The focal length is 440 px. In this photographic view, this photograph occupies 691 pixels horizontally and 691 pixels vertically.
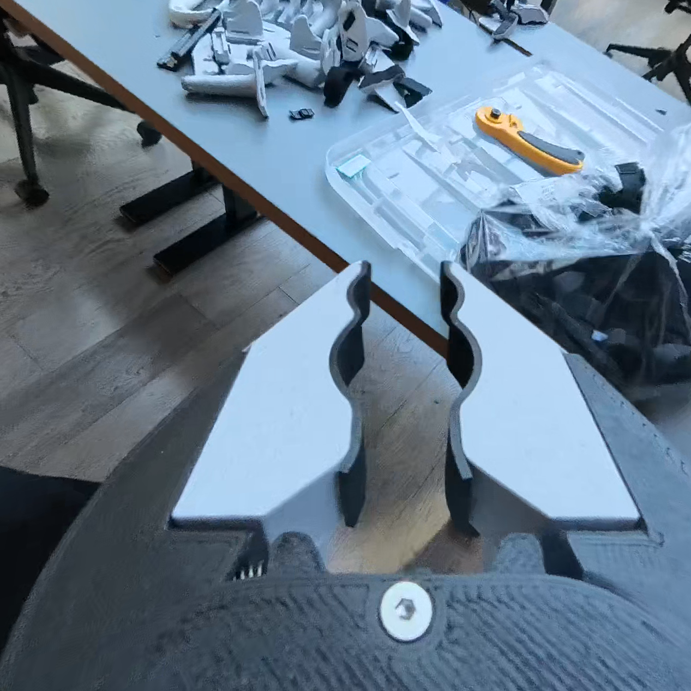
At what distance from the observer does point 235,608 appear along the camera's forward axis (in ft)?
0.181

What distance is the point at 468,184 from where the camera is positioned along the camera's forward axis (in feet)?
1.678

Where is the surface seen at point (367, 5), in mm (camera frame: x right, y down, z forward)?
(36, -523, 624)

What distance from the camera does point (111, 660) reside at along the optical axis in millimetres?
53

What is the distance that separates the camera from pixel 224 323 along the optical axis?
1.251 metres

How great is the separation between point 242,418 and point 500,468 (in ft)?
0.148

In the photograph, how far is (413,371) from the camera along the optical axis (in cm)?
124.3

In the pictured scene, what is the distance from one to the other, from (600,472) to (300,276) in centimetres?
130.8

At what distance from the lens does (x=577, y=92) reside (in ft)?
2.131

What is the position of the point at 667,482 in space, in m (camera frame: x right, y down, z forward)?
(0.050, 0.021, 0.064)

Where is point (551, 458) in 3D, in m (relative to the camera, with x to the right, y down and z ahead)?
(0.034, 0.018, 0.069)

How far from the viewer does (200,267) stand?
1314mm

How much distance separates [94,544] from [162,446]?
16mm

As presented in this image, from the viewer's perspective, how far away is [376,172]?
50.2 centimetres

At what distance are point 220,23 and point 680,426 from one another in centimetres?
75.0

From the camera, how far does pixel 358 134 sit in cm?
50.3

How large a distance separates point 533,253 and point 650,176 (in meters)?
0.126
